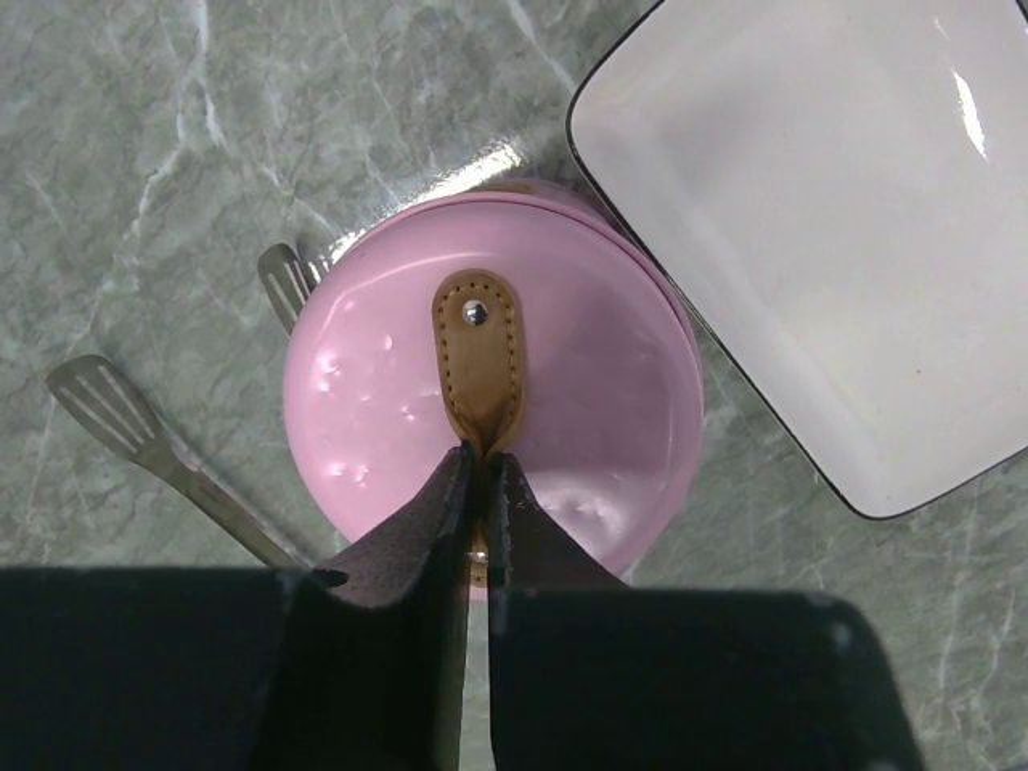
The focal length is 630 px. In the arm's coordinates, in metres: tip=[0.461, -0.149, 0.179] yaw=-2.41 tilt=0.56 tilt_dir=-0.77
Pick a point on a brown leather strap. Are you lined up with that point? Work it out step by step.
Brown leather strap: at (477, 362)
Going straight down, the gripper lands at: (518, 317)
Gap right in the picture: about -0.002 m
Gap up in the picture: about 0.025 m (measured parallel to the ground, though from here the point appears below the landing spot)
Picture right, in the arm's axes = (cos(yaw), sin(yaw)) = (cos(-2.41), sin(-2.41)) = (-0.744, -0.668)
Picture up, in the arm's axes = (-sin(yaw), cos(yaw)) = (0.668, -0.744)
Move = gap right * picture right + gap up * picture up = -0.002 * (-0.744, -0.668) + 0.025 * (0.668, -0.744) = (0.018, -0.017) m
New position = tip + move = (0.461, -0.149) + (0.018, -0.017) = (0.479, -0.166) m
Distance to move = sqrt(0.018^2 + (-0.017)^2) = 0.025 m
Lined up (within 0.02 m)? 0.025 >= 0.02, so no
